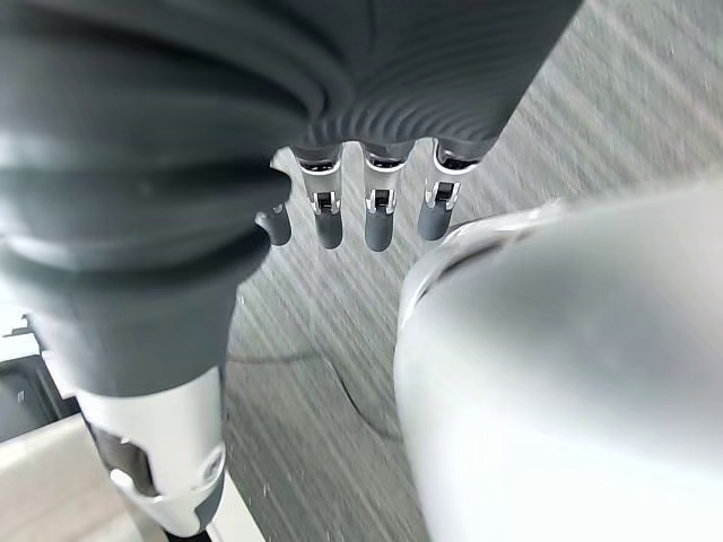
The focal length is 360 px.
> what is distance of pixel (554,85) to the camera
Give it in centimetres. Roughly is fine. Just the number.
57
> please estimate depth for pixel (318,260)
Give it in centimetres. Roughly is fine. Just the number.
76
> Along the viewing direction, how far away is pixel (572,359)? Give it in centimetres. Roughly is fine. Just the number.
16
